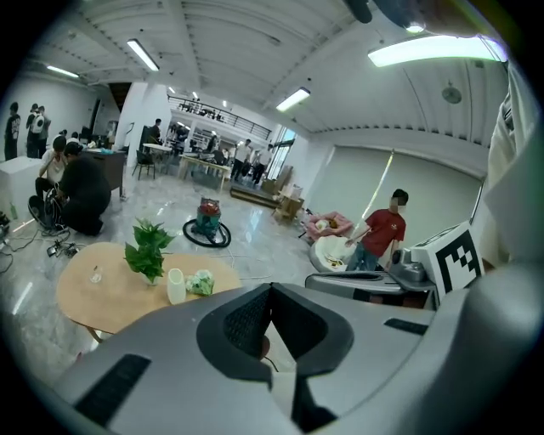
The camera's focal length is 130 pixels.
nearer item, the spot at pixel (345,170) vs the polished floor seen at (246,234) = The polished floor seen at (246,234)
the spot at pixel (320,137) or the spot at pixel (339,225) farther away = The spot at pixel (320,137)
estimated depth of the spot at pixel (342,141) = 2.8 m
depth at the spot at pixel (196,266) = 0.7 m
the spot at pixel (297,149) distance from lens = 4.5 m
